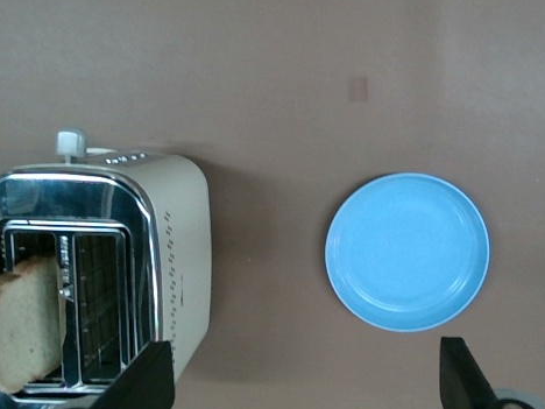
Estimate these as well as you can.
If this photo were printed on thin paper and viewed from the printed side, on which side would the toaster be: left or right? Answer: Left.
To slip past the toaster without contact, should the gripper travel along the left or right part of the frame? Answer: Right.
